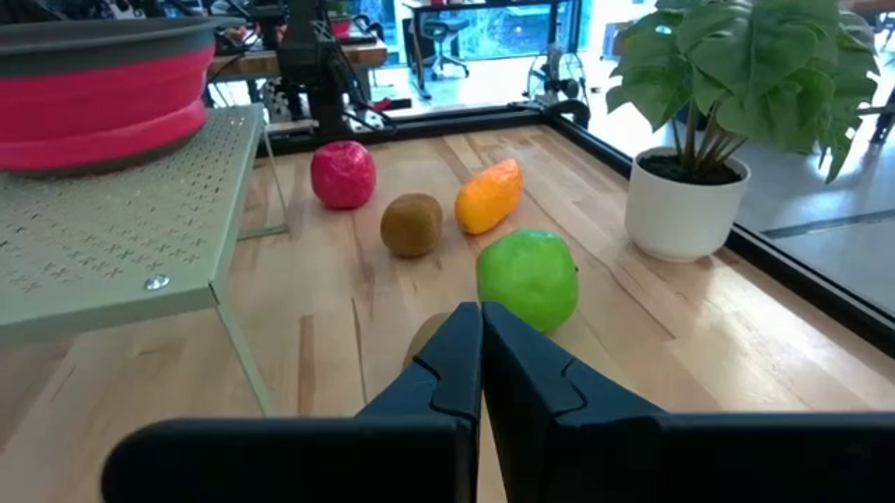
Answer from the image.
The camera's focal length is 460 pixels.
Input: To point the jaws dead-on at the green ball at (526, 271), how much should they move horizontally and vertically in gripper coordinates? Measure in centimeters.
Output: Right by 4.5 cm, down by 6.8 cm
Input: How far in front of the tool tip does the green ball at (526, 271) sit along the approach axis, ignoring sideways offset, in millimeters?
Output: Approximately 189 mm
